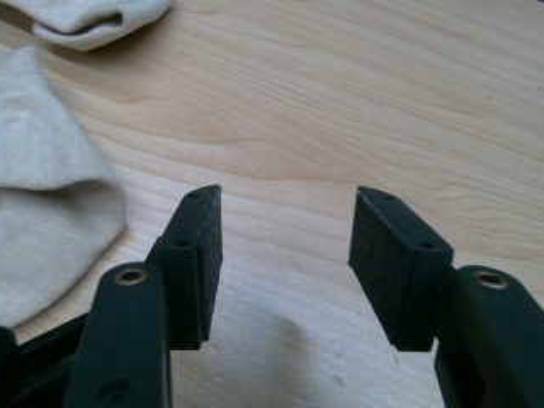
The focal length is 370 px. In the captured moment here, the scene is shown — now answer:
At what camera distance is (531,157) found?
0.692 ft

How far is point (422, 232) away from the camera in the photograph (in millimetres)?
78

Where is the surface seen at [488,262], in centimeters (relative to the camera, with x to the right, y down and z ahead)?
(9.2, 2.5, 16.0)

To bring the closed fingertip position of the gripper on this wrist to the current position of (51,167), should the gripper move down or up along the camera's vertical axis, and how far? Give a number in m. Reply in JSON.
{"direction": "up", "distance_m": 0.020}

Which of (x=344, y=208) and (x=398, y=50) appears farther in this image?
(x=398, y=50)

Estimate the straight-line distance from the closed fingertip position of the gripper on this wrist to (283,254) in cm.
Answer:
3.2

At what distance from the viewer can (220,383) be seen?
0.364 ft

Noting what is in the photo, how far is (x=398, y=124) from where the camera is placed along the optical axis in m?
0.205

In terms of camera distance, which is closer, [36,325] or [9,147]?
[36,325]

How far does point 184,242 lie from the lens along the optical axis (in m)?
0.075

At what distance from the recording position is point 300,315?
12.9 centimetres

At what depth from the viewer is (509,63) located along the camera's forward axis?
0.276 metres

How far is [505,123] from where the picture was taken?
0.743ft

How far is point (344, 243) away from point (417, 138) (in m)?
0.087

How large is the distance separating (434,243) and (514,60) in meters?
0.280

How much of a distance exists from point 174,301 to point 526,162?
0.212m

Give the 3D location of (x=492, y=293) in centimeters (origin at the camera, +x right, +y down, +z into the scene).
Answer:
(3.8, 1.5, 6.5)

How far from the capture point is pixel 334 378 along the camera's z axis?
4.66 inches

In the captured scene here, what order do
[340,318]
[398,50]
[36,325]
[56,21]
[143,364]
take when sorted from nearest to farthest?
[143,364], [36,325], [340,318], [56,21], [398,50]

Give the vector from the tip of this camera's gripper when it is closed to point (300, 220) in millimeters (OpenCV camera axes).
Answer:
(7, 0, 40)

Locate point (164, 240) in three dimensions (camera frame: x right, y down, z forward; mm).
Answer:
(-22, 7, 75)

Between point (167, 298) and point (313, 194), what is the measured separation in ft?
0.337

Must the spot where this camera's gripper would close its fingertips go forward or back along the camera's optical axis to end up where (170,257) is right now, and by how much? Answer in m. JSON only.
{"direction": "back", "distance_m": 0.041}

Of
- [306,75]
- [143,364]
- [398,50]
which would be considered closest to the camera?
[143,364]

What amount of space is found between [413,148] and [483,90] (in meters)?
0.092

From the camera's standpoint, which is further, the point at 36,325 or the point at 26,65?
the point at 26,65

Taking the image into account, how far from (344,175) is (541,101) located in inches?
6.87
